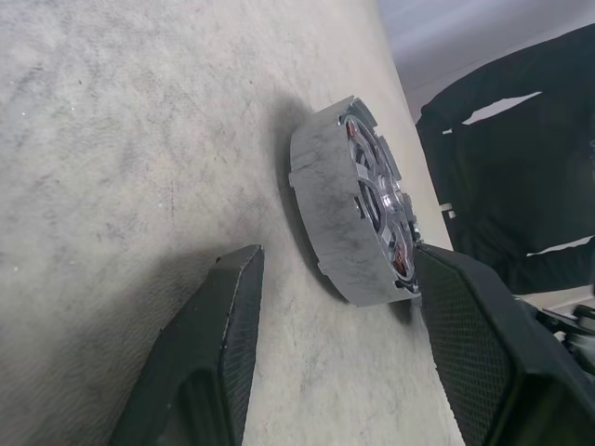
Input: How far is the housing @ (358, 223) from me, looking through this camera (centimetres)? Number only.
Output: 13.3
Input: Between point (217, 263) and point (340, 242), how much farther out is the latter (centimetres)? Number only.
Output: 4.4
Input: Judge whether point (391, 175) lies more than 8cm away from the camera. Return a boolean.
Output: true
